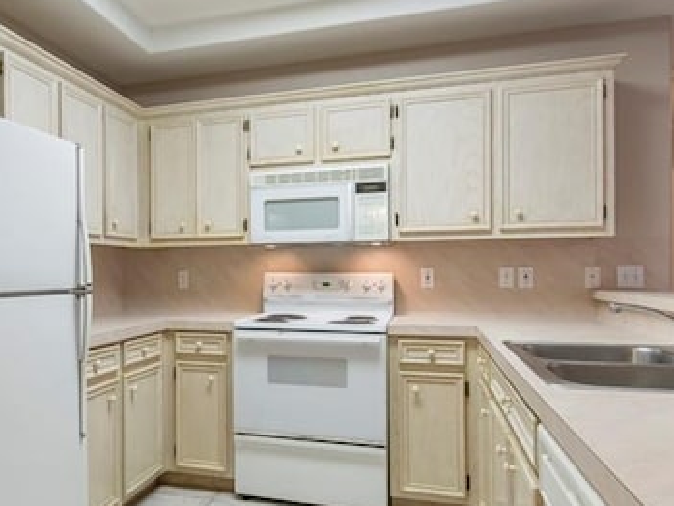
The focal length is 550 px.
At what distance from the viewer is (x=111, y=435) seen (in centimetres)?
233

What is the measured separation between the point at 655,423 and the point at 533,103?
7.14 ft

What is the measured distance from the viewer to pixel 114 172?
2917 mm

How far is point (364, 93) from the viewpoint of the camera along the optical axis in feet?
10.1

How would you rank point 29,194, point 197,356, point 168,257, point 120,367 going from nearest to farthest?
1. point 29,194
2. point 120,367
3. point 197,356
4. point 168,257

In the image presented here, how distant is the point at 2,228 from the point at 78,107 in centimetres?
131

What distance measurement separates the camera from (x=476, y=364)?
2.61m

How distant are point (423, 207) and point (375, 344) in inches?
31.9

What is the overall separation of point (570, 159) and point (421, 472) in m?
1.69

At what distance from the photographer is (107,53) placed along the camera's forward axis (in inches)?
123

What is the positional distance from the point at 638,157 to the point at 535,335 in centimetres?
133

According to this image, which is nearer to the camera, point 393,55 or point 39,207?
point 39,207

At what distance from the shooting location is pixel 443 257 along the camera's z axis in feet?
10.8

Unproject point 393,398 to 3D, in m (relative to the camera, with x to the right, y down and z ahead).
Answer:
(0.25, 0.71, 2.71)

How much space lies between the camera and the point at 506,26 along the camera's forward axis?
3.14m

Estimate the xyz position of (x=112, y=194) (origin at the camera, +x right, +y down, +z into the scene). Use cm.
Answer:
(-125, -33, 289)

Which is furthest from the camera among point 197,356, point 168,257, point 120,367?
point 168,257

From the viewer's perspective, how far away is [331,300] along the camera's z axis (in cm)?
328

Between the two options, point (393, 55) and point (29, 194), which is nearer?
point (29, 194)

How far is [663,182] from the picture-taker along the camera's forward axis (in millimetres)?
3160

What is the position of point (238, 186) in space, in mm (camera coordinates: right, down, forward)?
(-589, -386, 3155)

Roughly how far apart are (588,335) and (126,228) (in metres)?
2.37
